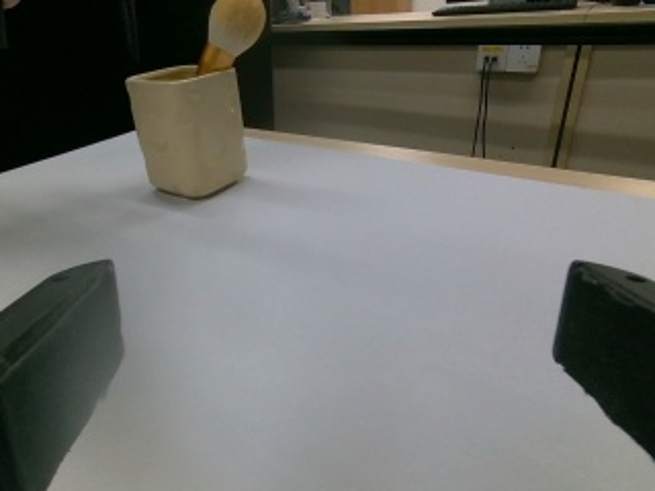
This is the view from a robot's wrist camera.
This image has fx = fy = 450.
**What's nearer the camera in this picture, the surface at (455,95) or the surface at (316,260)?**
The surface at (316,260)

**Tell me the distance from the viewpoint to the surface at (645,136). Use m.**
1.29m

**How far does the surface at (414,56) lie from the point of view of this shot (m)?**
1.46m

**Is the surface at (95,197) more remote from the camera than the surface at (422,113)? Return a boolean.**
False

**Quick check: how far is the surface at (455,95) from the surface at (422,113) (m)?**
0.12m

